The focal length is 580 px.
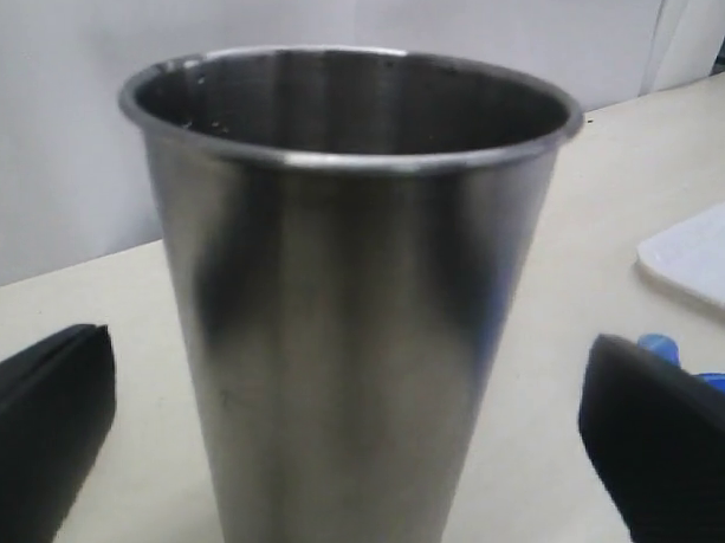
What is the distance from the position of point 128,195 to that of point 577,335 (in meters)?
0.26

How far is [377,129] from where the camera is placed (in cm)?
15.8

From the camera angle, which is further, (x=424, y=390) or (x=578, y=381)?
(x=578, y=381)

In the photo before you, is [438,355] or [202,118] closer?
[438,355]

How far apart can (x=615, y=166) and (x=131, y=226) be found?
378 millimetres

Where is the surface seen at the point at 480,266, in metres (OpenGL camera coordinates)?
(0.020, 0.001, -0.100)

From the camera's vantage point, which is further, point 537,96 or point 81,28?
point 81,28

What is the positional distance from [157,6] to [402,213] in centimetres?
28.5

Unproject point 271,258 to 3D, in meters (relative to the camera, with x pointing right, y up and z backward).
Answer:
(-0.014, 0.002, -0.090)

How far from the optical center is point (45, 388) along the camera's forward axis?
0.10 meters

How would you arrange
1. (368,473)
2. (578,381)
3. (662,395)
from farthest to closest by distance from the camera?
(578,381) → (368,473) → (662,395)

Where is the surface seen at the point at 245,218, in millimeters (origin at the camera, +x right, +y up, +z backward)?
(-18, 8, -87)

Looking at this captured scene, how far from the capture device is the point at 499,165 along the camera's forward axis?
0.289ft

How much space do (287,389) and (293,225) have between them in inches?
1.41

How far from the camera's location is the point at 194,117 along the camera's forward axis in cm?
13.5

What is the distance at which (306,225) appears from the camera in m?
0.09

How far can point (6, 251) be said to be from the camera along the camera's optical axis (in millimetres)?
315

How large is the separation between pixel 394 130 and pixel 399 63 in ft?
0.06

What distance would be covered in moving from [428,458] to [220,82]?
0.10 meters

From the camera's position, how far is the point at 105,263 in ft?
1.11

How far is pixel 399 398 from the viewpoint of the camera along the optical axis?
0.361 feet

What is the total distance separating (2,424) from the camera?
8.6 centimetres

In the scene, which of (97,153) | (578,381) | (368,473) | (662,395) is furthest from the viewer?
(97,153)
